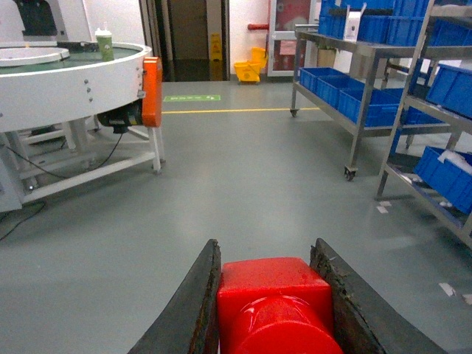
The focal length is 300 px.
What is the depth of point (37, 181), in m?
2.124
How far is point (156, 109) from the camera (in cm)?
190.4
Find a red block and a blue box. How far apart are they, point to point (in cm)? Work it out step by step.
Red block: at (289, 318), depth ≈ 6.8 cm
Blue box: at (446, 178), depth ≈ 150.7 cm
Difference in the image plane ≈ 104.7 cm
Depth difference = 150.7 − 6.8 = 143.9 cm
Straight-line distance = √(difference in the image plane² + depth difference²) = √(104.7² + 143.9²) = 178.0 cm
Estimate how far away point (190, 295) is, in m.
0.070
